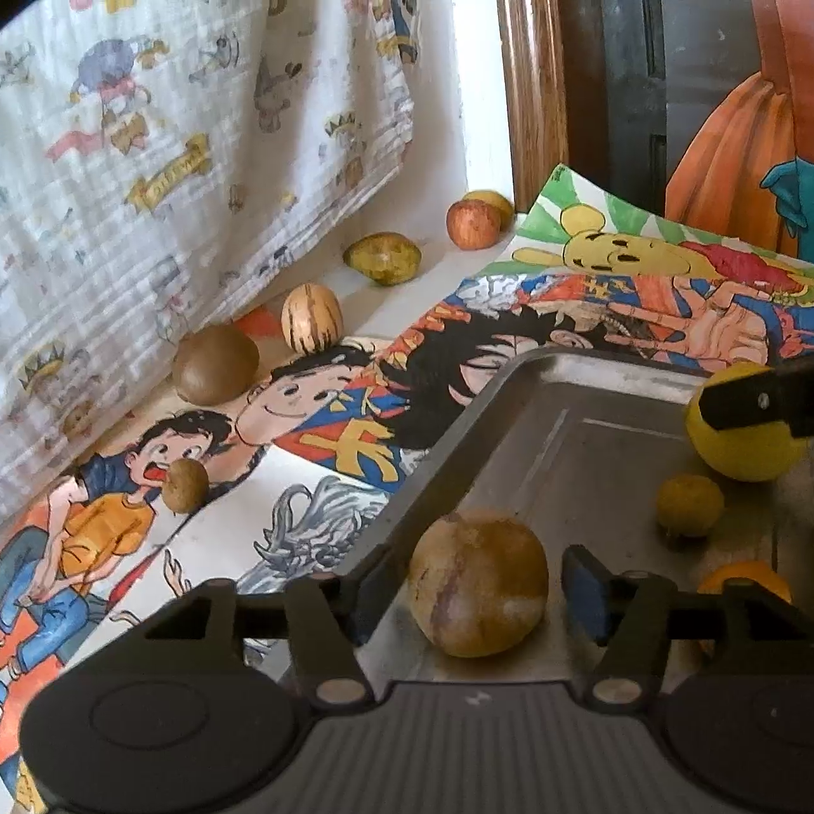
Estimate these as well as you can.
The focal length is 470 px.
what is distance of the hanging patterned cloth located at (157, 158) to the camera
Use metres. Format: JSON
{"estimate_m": 0.204}
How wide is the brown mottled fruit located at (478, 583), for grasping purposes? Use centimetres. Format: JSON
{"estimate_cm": 4.2}
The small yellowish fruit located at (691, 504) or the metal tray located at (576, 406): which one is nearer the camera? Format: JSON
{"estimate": "small yellowish fruit"}
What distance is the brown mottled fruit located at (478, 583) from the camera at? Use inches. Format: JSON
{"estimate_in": 5.0}
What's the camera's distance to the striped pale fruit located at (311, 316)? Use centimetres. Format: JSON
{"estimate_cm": 32.1}
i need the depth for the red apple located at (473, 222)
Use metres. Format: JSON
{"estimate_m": 0.481}
